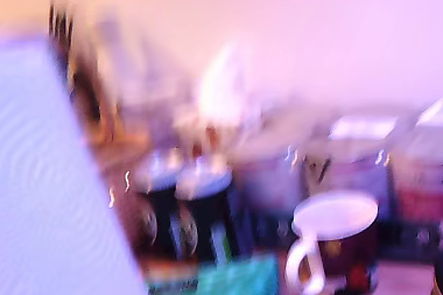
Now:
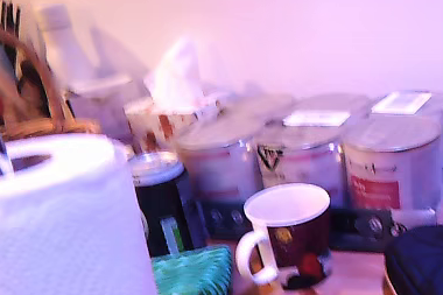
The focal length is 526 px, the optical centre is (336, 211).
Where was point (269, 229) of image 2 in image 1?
[320, 242]
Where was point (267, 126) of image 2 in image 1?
[313, 137]
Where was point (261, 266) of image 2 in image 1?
[310, 278]
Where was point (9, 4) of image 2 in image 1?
[63, 17]
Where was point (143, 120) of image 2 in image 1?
[191, 132]
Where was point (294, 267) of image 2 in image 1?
[342, 280]
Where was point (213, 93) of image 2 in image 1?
[258, 105]
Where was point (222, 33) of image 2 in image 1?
[267, 45]
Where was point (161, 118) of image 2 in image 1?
[208, 130]
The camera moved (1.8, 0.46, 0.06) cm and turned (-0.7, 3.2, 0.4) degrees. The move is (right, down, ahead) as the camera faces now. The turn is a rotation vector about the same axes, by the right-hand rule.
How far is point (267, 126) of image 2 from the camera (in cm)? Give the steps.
In image 1: (313, 137)
Lens distortion: small
With the camera's turn undone = (313, 137) rotated by (0.7, -3.2, -0.4) degrees = (283, 130)
Parallax in x = 283 - 267 = 16 px
Pixels from centre = 283 - 336 = -53 px
Depth = (focal length × move right - pixels from centre × move ahead) / parallax = (526 × 1.8 - (-53) × 0.06) / 16 = (946.8 - (-3.18)) / 16 = 949.98 / 16 = 59.4 cm
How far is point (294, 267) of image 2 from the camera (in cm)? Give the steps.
In image 1: (342, 280)
Lens distortion: small
With the camera's turn undone = (342, 280) rotated by (0.7, -3.2, -0.4) degrees = (313, 274)
Parallax in x = 313 - 294 = 19 px
Pixels from centre = 313 - 336 = -23 px
Depth = (focal length × move right - pixels from centre × move ahead) / parallax = (526 × 1.8 - (-23) × 0.06) / 19 = (946.8 - (-1.38)) / 19 = 948.18 / 19 = 49.9 cm
